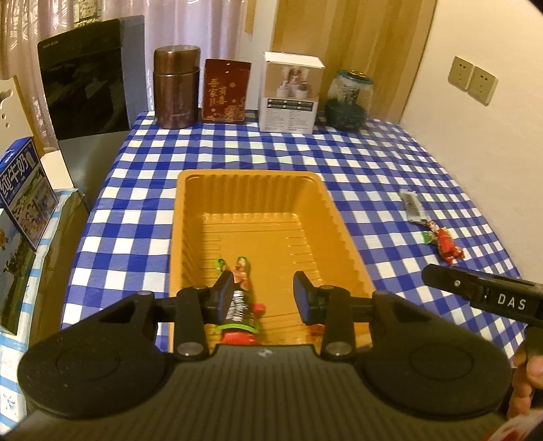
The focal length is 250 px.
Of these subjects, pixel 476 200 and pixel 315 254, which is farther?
pixel 476 200

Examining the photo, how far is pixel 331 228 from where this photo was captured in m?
0.329

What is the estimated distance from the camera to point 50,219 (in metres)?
0.629

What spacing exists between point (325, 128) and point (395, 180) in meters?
0.245

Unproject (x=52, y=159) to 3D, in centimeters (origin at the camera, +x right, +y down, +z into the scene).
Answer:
(-97.2, -25.1, 84.0)

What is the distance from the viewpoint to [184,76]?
48.9cm

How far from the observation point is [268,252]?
1.148 feet

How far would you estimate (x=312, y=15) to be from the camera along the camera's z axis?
19.73 inches

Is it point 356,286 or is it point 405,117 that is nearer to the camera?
point 356,286

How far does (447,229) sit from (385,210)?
0.161m

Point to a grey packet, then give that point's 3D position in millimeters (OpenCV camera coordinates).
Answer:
(412, 205), at (294, -18, 438)

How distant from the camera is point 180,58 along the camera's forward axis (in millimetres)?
458

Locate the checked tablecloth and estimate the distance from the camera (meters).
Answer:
(356, 163), 0.551 meters

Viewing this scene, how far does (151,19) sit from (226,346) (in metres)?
1.574

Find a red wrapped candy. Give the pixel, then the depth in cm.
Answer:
(446, 244), 34.7 cm

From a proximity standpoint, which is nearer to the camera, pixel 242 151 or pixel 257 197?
pixel 257 197

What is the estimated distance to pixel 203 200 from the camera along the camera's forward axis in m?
0.371

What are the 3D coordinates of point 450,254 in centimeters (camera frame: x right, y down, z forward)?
(32.9, 7.1, 35.4)

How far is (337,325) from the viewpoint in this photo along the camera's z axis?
72 millimetres

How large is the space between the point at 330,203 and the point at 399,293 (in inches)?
6.74
